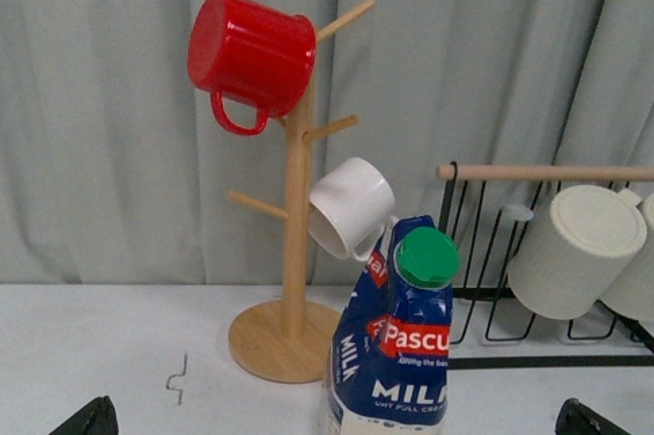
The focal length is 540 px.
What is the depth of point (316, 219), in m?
0.486
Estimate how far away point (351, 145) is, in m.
0.516
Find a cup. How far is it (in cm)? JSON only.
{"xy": [252, 52], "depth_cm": 35.8}
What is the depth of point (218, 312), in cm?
58.8
